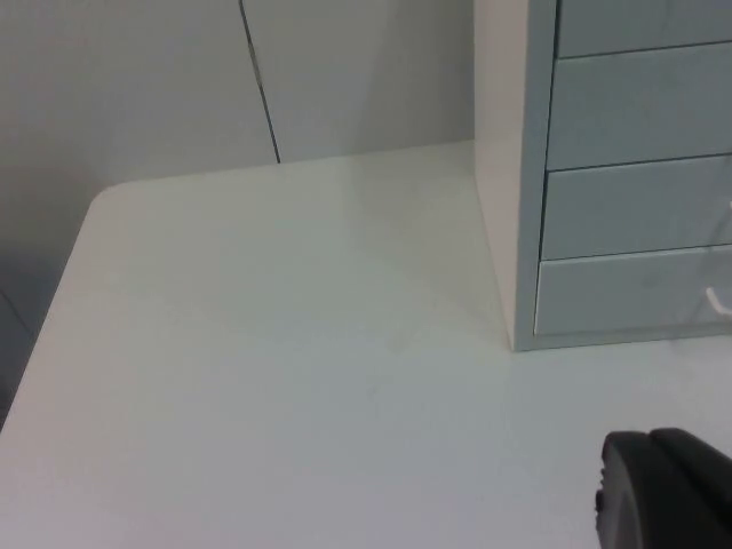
Q: Check if the wall @ (x=138, y=80) is closer to camera than point (x=525, y=232). Reply YES or NO.
A: NO
Q: How far does point (x=525, y=232) sit from the wall @ (x=138, y=80)? In cm, please. No need to be exact. Just the number.
A: 46
Q: Of point (x=351, y=479) and point (x=207, y=117), which lies nearer to the camera?
A: point (x=351, y=479)
